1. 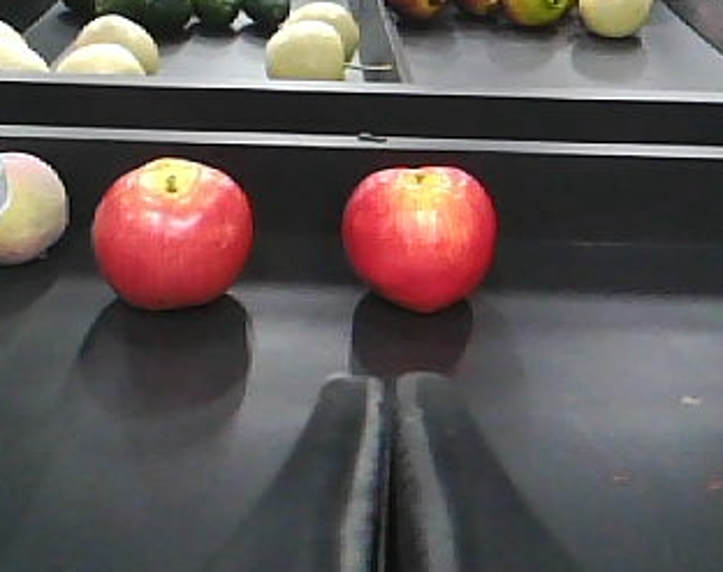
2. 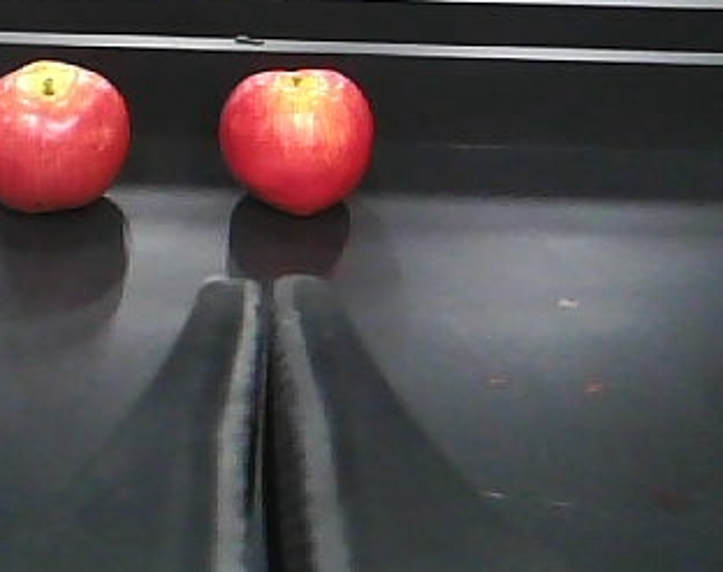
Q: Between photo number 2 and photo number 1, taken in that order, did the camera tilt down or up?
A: Up
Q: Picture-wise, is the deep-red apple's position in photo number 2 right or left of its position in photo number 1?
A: Left
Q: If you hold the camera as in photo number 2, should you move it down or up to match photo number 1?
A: Up
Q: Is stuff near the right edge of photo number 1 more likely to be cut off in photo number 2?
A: No
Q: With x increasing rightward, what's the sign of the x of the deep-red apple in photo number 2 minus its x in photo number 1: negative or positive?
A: Negative
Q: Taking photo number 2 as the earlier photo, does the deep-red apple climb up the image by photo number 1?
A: No
